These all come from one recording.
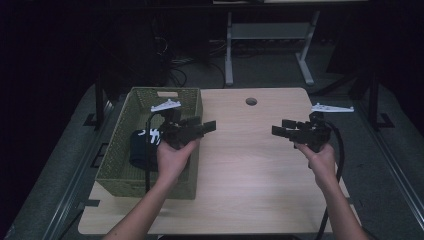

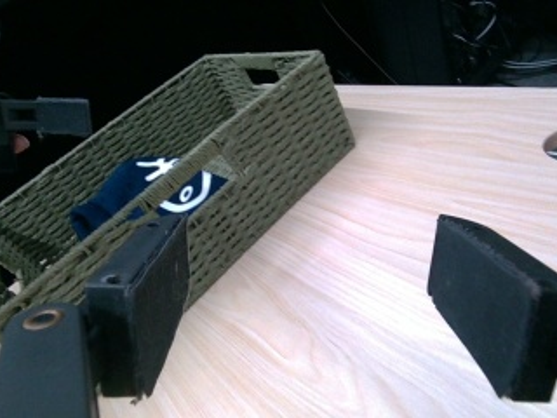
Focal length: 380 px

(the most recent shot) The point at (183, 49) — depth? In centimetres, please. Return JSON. {"answer_cm": 113.0}
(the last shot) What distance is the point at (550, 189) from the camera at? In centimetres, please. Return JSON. {"answer_cm": 30.1}
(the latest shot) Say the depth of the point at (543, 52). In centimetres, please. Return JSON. {"answer_cm": 156.2}
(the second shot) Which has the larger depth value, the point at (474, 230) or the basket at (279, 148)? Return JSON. {"answer": "basket at (279, 148)"}
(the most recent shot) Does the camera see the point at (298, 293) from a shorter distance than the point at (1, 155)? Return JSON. {"answer": false}
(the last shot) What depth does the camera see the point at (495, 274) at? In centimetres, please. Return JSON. {"answer_cm": 7.5}
